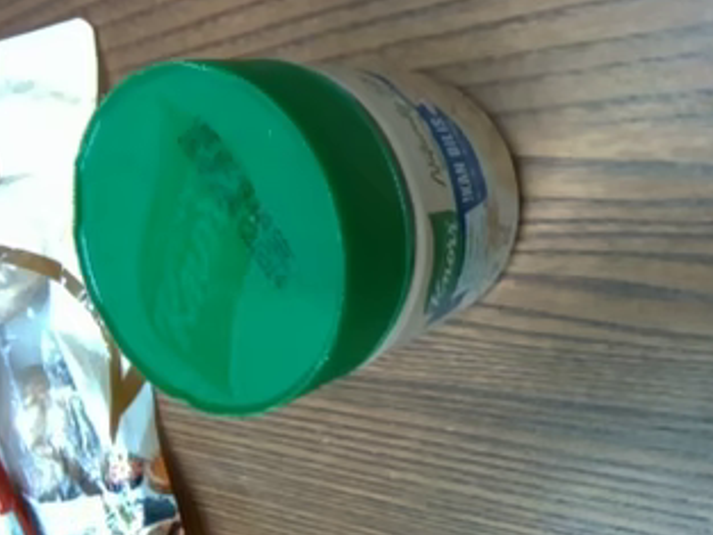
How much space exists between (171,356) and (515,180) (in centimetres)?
9.3

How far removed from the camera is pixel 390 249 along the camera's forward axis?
134mm

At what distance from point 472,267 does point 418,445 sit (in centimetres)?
8.0

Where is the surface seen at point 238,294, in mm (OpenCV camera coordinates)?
(-21, 5, 137)

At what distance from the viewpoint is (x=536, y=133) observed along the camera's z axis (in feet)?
0.610

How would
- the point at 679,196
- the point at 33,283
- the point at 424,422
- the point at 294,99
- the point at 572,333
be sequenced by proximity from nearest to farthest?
the point at 294,99
the point at 679,196
the point at 572,333
the point at 424,422
the point at 33,283

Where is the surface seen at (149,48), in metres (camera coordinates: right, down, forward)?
(-0.064, -0.069, 0.251)

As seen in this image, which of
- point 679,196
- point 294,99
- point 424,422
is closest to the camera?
point 294,99

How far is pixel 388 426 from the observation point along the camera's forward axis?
22.9 cm

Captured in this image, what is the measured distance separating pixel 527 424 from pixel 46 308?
0.575 feet

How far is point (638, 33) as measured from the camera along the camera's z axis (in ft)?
0.551

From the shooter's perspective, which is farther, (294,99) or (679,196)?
(679,196)

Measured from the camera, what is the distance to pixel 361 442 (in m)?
0.236

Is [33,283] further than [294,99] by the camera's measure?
Yes

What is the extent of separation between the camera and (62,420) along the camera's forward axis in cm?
27.9

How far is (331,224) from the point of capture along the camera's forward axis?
0.406 feet

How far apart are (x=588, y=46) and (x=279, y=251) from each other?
0.096 metres

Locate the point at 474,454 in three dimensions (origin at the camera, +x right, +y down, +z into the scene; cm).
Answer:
(3.5, 5.5, 21.3)

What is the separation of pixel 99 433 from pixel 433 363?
0.133 m

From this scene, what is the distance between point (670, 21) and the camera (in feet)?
0.537

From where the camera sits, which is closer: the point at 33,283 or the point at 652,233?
the point at 652,233

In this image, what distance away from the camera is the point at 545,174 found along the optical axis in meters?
0.186

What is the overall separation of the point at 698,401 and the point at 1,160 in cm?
23.7
